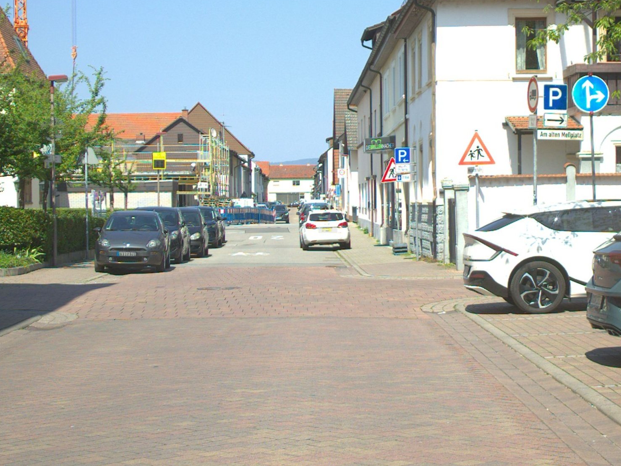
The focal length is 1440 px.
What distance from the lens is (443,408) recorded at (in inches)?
425

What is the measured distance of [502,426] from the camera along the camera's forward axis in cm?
991

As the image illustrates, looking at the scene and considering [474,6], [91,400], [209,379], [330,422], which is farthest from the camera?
[474,6]

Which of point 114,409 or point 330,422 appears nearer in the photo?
point 330,422

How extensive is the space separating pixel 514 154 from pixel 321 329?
18480mm

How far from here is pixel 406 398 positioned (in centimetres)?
1117

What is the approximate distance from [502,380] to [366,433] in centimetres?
323

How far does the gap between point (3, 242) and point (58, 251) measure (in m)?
1.53

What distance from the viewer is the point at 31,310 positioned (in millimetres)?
21437

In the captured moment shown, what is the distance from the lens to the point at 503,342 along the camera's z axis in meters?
16.5

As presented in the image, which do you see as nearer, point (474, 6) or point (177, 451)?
point (177, 451)

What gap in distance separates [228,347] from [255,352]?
0.68 metres

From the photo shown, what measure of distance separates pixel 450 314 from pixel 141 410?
10744 mm

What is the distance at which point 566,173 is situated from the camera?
35.4 m

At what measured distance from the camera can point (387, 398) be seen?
37.2 ft

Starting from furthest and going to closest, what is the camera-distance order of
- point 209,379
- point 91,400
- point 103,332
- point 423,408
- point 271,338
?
point 103,332 → point 271,338 → point 209,379 → point 91,400 → point 423,408

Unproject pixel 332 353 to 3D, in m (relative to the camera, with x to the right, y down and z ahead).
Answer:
(0.23, 1.24, 14.91)

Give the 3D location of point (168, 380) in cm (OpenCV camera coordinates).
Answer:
(-124, 128, 1256)

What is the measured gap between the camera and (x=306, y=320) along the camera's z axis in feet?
63.1

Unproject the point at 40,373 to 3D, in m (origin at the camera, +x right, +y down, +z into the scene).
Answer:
(-2.55, 1.31, 13.60)

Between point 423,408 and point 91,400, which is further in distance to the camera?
point 91,400

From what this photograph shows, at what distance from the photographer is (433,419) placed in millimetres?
10188

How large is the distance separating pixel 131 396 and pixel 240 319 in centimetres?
773
